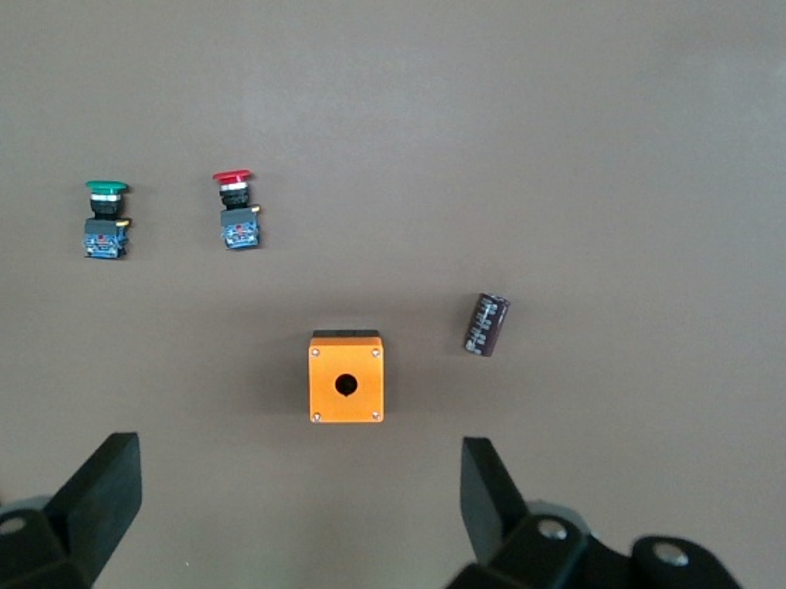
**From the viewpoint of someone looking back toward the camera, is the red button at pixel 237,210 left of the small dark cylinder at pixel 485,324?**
no

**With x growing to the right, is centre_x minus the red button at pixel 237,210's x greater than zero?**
yes

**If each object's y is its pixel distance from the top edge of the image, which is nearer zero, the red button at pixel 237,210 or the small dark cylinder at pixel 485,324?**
the red button

